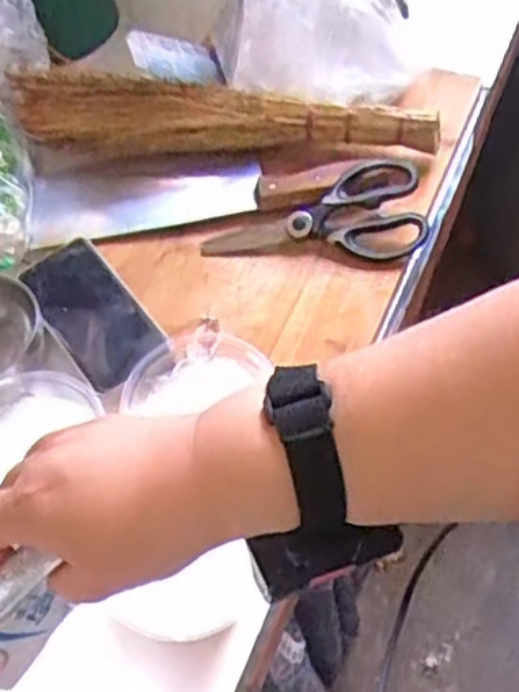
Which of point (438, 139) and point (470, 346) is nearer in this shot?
point (470, 346)

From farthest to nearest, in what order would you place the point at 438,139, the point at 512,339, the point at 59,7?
1. the point at 59,7
2. the point at 438,139
3. the point at 512,339

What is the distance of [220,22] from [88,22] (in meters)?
0.146

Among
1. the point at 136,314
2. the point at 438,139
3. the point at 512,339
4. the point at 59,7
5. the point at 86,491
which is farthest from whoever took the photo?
the point at 59,7

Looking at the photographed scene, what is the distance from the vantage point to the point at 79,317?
0.688m

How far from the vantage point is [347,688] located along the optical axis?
4.135 feet

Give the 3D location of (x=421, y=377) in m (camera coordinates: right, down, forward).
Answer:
(0.063, 0.012, 0.310)

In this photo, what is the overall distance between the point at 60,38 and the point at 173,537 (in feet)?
2.346

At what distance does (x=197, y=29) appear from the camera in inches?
35.70

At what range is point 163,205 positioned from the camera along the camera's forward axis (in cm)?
86.2

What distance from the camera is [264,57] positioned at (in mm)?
836

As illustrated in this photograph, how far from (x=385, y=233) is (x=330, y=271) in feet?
0.196

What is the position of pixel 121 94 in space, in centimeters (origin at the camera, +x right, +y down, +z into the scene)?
(-13.6, -24.7, 79.8)

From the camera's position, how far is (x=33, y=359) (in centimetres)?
66.1

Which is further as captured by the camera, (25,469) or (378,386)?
(25,469)

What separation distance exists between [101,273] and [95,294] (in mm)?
21

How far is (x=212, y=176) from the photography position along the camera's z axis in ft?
2.634

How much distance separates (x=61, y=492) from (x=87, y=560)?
3.1 cm

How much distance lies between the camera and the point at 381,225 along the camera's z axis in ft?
2.349

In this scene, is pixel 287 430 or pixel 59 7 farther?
pixel 59 7

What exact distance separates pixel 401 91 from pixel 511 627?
0.885 m

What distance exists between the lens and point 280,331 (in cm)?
68.5

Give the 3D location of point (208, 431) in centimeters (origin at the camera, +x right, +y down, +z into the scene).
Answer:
(-2.1, 3.6, 33.2)
